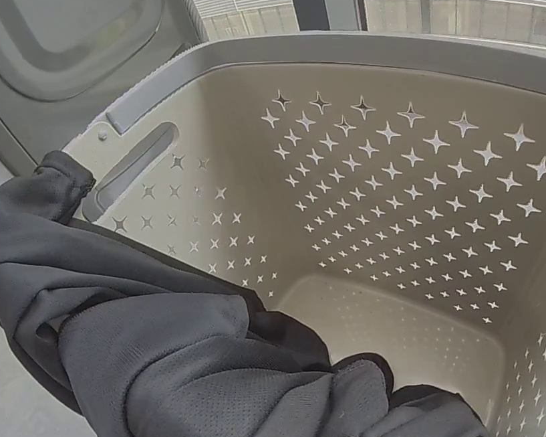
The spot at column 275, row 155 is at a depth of 363 mm.
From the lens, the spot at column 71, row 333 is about 157 mm away.
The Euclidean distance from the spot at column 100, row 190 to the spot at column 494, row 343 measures 434 mm.
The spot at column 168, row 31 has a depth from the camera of 543 mm.
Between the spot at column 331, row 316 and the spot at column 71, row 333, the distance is 347 mm.
